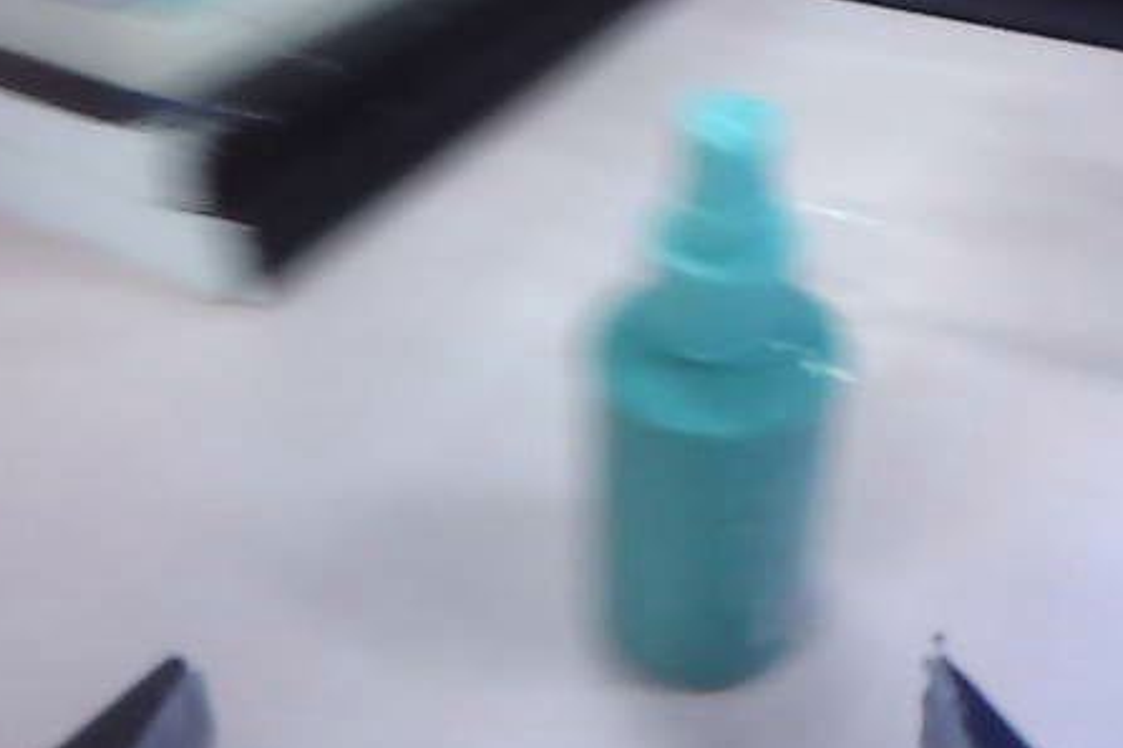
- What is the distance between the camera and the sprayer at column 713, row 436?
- 178 mm, roughly.
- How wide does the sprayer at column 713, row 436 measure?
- Somewhere near 38 mm.
